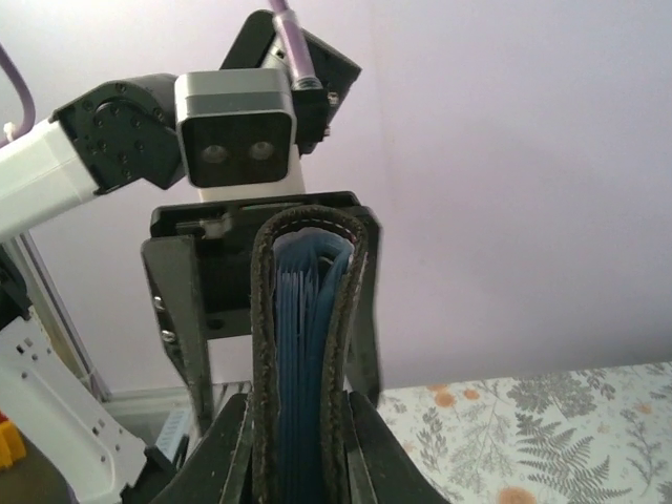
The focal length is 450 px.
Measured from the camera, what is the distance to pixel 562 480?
0.535 metres

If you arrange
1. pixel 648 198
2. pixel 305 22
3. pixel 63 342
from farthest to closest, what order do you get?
pixel 63 342 > pixel 648 198 > pixel 305 22

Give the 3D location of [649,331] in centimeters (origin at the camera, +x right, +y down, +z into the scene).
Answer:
(46.2, 11.8, 70.7)

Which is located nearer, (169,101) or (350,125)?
(169,101)

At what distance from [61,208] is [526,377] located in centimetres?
65.5

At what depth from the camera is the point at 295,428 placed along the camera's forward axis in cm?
7.3

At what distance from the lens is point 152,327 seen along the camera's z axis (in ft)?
2.409

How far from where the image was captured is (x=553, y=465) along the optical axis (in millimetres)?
553

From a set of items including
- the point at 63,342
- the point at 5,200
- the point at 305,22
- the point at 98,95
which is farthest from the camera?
the point at 63,342

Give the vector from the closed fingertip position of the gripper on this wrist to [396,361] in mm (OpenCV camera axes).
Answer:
(103, 144, 649)

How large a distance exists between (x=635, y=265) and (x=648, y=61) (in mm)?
268

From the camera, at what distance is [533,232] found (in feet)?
2.121

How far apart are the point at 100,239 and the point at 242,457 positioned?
2.300 ft

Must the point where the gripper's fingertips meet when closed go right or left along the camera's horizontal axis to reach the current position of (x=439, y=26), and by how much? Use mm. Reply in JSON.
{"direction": "right", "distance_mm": 127}

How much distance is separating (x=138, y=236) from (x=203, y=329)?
1.841ft

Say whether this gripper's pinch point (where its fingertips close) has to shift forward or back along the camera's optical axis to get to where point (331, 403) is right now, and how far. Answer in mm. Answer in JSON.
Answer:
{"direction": "back", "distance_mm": 21}

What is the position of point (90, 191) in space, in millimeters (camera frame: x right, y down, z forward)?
(-155, -38, 271)

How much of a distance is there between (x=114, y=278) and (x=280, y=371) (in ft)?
2.335

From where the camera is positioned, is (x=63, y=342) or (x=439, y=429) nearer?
(x=439, y=429)

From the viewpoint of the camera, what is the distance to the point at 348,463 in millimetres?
63

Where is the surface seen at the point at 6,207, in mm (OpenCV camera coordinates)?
(-219, -30, 279)

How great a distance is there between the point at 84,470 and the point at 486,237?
1.834ft

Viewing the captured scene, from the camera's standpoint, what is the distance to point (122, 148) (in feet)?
0.833

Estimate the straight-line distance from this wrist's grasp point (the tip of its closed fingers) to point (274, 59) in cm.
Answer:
20.3

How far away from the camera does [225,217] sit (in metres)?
0.204

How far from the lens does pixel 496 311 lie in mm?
700

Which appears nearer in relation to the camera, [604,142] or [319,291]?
[319,291]
